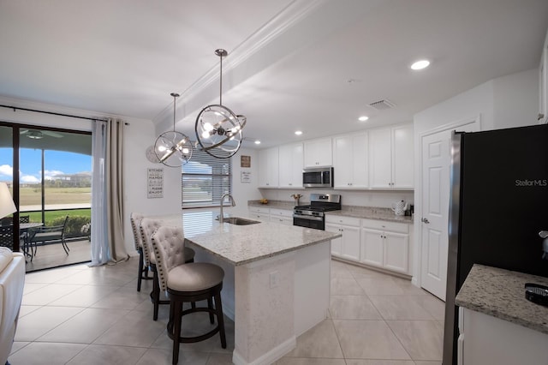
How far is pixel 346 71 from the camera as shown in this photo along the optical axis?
2033 millimetres

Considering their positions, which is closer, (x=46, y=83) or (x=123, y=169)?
(x=46, y=83)

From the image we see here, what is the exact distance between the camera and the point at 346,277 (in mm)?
3523

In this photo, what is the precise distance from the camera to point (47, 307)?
2.62m

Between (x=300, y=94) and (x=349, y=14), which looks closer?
(x=349, y=14)

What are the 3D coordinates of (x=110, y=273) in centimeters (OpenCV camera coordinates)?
(-249, 139, 358)

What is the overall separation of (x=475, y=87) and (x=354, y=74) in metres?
1.31

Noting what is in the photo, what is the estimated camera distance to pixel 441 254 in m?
2.78

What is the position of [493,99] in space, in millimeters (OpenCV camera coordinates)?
(2035, -765, 2172)

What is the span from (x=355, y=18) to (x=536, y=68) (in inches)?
72.3

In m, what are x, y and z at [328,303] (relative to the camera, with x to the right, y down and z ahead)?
(0.56, 1.25, 2.41)

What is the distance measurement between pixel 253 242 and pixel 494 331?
4.94ft

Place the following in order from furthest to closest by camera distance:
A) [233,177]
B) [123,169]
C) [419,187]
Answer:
[233,177]
[123,169]
[419,187]

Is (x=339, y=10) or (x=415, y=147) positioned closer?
(x=339, y=10)

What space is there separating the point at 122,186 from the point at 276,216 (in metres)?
3.13

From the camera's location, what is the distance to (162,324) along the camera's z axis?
90.9 inches

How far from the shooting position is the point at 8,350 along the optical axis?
151 cm

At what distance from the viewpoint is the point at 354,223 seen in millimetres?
4008

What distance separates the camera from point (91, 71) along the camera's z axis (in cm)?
254

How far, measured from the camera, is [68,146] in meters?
4.70

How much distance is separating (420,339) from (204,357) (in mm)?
1868

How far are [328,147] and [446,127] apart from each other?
2.22m

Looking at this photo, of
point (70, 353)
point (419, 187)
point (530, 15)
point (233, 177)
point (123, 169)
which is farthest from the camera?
point (233, 177)
